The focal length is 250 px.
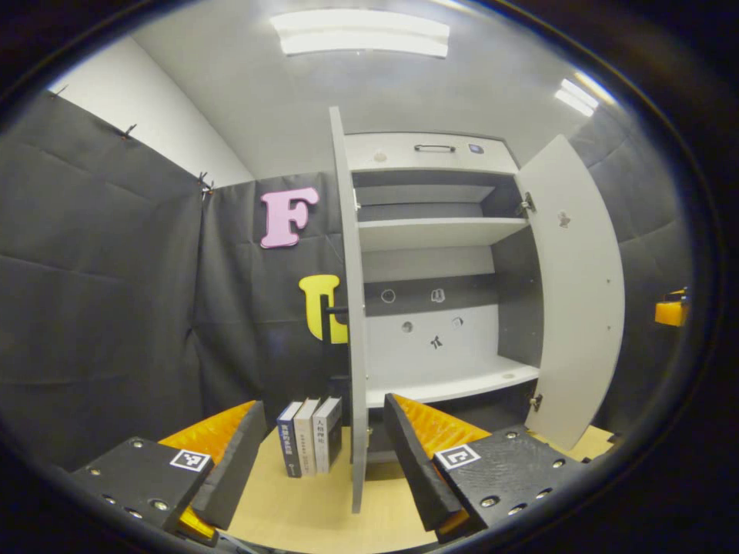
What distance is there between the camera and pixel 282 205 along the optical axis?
2.460ft

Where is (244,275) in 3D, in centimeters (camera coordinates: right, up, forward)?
(-43.3, 0.9, 77.7)

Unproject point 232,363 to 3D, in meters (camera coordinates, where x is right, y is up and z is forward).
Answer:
(-0.489, -0.366, 0.746)

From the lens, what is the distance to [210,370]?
0.733 metres

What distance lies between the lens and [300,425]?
316mm

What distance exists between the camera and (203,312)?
74.6 cm

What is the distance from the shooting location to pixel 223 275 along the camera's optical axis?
2.521ft

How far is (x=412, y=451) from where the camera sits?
0.234ft

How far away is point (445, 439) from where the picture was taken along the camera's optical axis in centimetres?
7.7

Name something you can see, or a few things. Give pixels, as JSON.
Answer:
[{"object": "shoe cabinet", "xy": [439, 270]}, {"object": "wooden bench", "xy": [306, 508]}]

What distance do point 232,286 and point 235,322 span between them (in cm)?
14.9

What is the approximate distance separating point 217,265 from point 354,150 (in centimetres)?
68.4

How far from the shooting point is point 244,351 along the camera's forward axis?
2.480 feet
